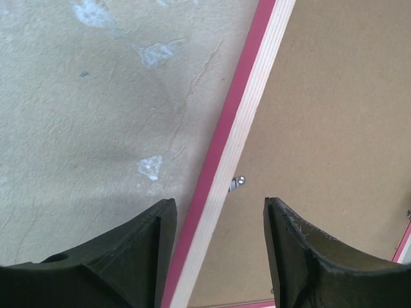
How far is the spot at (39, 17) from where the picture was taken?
About 14.1 cm
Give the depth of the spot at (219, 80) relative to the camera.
About 18.6 cm
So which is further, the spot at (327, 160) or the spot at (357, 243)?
The spot at (357, 243)
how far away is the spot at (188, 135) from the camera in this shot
About 18.9 cm
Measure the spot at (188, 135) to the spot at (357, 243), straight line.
About 25.8 cm
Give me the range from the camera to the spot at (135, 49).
About 16.1 cm
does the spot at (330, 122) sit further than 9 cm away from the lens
Yes
